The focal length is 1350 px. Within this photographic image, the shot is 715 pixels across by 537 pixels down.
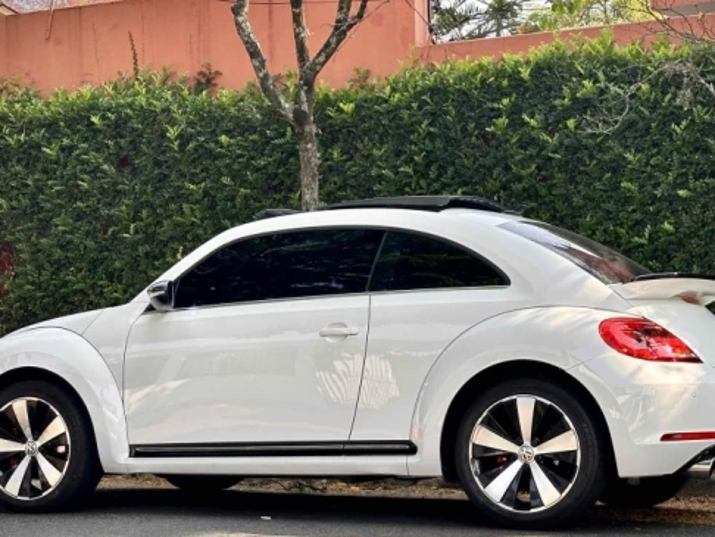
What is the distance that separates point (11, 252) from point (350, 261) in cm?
700

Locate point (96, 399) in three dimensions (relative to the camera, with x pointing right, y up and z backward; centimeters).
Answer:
(-154, -77, -798)

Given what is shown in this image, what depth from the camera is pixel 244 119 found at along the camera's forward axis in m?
12.3

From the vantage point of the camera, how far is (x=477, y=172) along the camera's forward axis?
11.3 meters

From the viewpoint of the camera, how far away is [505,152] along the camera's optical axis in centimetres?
1118

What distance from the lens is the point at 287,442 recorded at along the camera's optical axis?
752 centimetres

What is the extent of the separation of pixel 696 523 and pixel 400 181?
4825mm

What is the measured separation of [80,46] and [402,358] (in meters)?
10.9

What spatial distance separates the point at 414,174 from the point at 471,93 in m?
0.84

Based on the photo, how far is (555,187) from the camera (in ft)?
35.9

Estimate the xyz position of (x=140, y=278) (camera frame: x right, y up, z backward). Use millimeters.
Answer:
(-2052, -98, -12782)

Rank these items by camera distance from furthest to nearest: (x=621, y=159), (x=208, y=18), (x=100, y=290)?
1. (x=208, y=18)
2. (x=100, y=290)
3. (x=621, y=159)

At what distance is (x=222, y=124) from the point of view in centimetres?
1235

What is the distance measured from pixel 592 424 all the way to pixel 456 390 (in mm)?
741

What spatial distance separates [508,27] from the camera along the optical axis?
2805 centimetres

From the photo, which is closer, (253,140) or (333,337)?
(333,337)

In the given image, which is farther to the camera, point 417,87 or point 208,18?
point 208,18

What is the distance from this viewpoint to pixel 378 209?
7908mm

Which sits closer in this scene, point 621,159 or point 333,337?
point 333,337

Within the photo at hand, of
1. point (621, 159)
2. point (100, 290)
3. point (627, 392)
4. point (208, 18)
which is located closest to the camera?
point (627, 392)

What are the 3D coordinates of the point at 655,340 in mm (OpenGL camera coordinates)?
(1541, -373, -6954)

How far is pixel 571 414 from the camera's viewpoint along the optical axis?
22.6 ft

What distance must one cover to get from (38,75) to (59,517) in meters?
10.4
